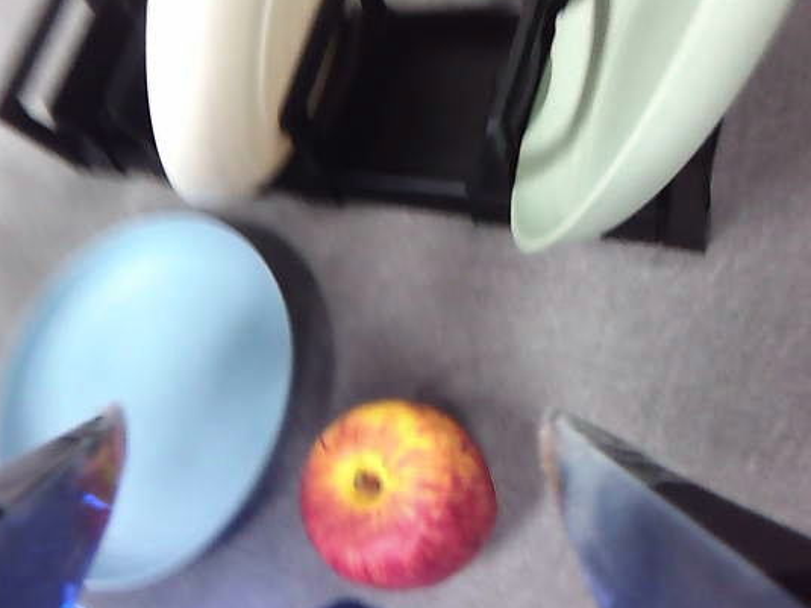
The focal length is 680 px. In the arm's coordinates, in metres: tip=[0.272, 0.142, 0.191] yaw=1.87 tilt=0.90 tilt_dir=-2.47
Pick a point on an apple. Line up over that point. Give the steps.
Apple: at (397, 487)
Going straight down, the gripper lands at: (518, 531)
Error right in the image ≈ -0.029 m
Error up in the image ≈ 0.009 m
Image right, in the arm's axes = (cos(yaw), sin(yaw)) = (cos(1.87), sin(1.87)) = (-0.295, 0.956)
Image up, in the arm's axes = (-sin(yaw), cos(yaw)) = (-0.956, -0.295)
Move = error right · image right + error up · image up = -0.029 · (-0.295, 0.956) + 0.009 · (-0.956, -0.295) = (0.000, -0.030) m
Target = tip + move = (0.272, 0.142) + (0.000, -0.030) = (0.272, 0.112) m
Length of the move = √(0.000² + (-0.030)²) = 0.030 m
Lined up before moving (within 0.02 m)? 0.030 ≥ 0.02, so no
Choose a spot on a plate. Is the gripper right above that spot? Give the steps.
Plate: at (162, 323)
Going straight down, the gripper lands at: (518, 531)
Error right in the image ≈ -0.192 m
Error up in the image ≈ 0.123 m
Image right, in the arm's axes = (cos(yaw), sin(yaw)) = (cos(1.87), sin(1.87)) = (-0.295, 0.956)
Image up, in the arm's axes = (-sin(yaw), cos(yaw)) = (-0.956, -0.295)
Move = error right · image right + error up · image up = -0.192 · (-0.295, 0.956) + 0.123 · (-0.956, -0.295) = (-0.061, -0.220) m
Target = tip + move = (0.272, 0.142) + (-0.061, -0.220) = (0.211, -0.078) m
Length of the move = √((-0.061)² + (-0.220)²) = 0.228 m
Lined up (within 0.02 m)? 0.228 ≥ 0.02, so no
